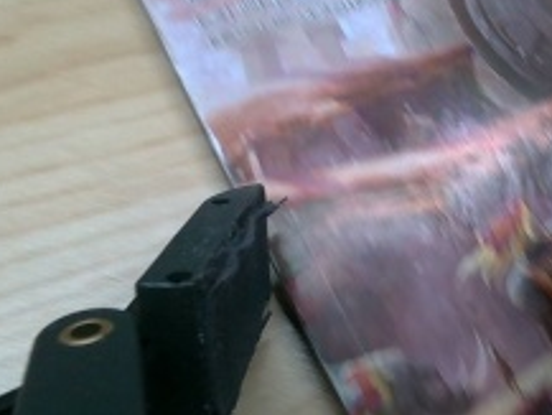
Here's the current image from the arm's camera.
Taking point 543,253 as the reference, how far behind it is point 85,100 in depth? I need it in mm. 44 mm
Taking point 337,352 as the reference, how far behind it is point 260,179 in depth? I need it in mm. 21 mm
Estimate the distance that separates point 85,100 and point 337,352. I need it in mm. 83 mm
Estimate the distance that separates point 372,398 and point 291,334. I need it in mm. 19 mm
